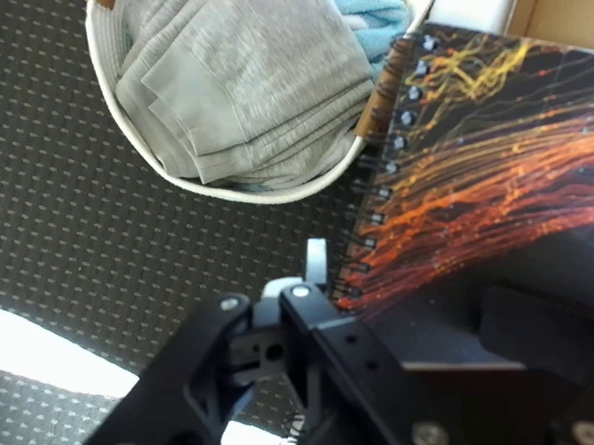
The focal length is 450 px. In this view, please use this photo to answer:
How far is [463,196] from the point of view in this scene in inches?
5.30

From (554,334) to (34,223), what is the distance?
89.5 centimetres

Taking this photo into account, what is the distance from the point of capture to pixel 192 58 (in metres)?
0.52

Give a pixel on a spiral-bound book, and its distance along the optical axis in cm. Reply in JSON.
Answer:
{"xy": [541, 186], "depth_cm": 13.1}

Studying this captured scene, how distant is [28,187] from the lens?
82.7 cm

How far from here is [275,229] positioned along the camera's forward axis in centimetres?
79.4

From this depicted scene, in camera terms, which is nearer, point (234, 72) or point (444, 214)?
point (444, 214)

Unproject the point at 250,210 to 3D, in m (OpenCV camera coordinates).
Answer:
(-0.082, -0.021, 0.808)

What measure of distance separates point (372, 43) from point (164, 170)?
0.983ft

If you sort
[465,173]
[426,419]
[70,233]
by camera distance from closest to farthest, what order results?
1. [426,419]
2. [465,173]
3. [70,233]

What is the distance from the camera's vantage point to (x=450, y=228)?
13.5cm

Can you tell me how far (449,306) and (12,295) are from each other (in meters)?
0.90

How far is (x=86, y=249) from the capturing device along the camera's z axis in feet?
2.70

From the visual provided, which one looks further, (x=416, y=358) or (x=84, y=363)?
(x=84, y=363)

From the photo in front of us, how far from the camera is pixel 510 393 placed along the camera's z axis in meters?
0.09

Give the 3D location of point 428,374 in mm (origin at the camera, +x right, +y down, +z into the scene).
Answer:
(28, 32, 94)

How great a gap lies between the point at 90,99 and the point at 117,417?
84.9 cm

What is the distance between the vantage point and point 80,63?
32.23 inches
